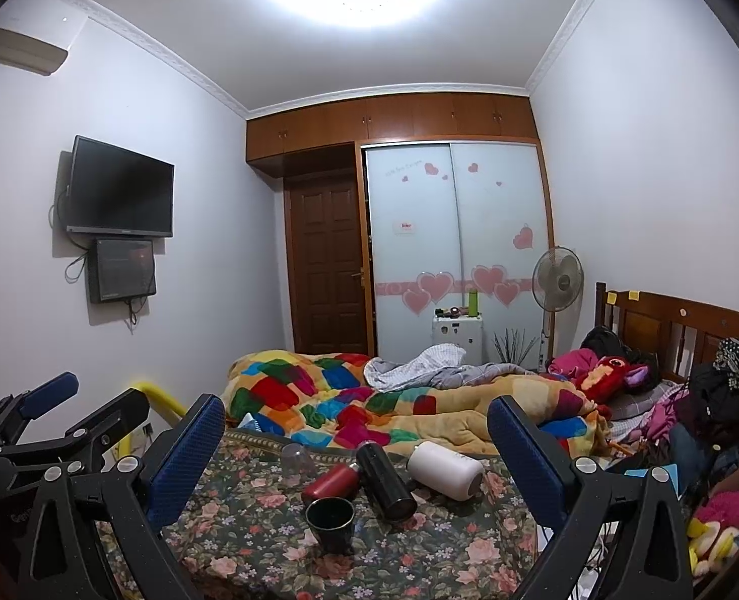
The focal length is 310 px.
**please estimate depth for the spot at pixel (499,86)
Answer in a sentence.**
In camera coordinates, the spot at pixel (499,86) has a depth of 81.2 in.

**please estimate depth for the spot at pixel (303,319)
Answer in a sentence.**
In camera coordinates, the spot at pixel (303,319) has a depth of 125.9 in.

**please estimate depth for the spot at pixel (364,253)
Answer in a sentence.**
In camera coordinates, the spot at pixel (364,253) has a depth of 95.4 in.

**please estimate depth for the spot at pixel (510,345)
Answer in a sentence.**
In camera coordinates, the spot at pixel (510,345) has a depth of 90.4 in.

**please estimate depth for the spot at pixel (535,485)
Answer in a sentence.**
In camera coordinates, the spot at pixel (535,485) has a depth of 3.0 in.

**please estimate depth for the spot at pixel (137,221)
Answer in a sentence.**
In camera coordinates, the spot at pixel (137,221) has a depth of 46.9 in.

